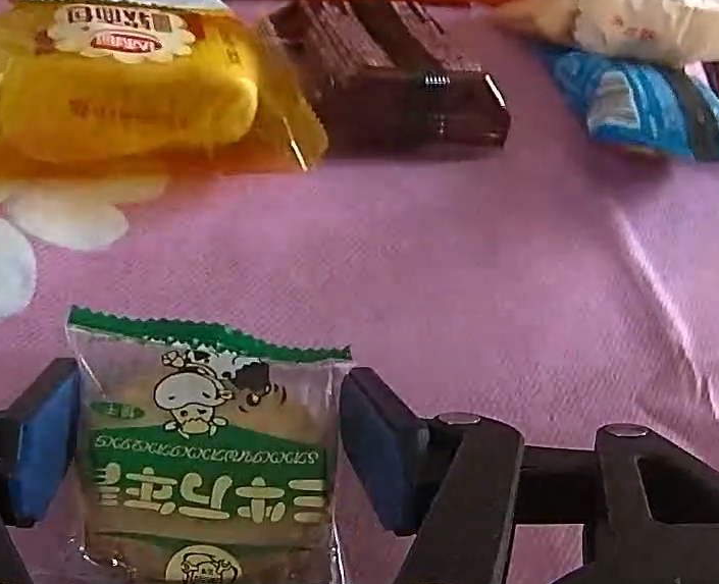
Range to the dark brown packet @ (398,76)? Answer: approx. 23.3cm
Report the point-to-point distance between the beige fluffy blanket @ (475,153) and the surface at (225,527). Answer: No beige fluffy blanket in view, so I can't say.
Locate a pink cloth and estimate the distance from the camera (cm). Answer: (408,280), 21.1cm
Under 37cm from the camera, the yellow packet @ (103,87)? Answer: yes
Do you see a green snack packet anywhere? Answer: yes
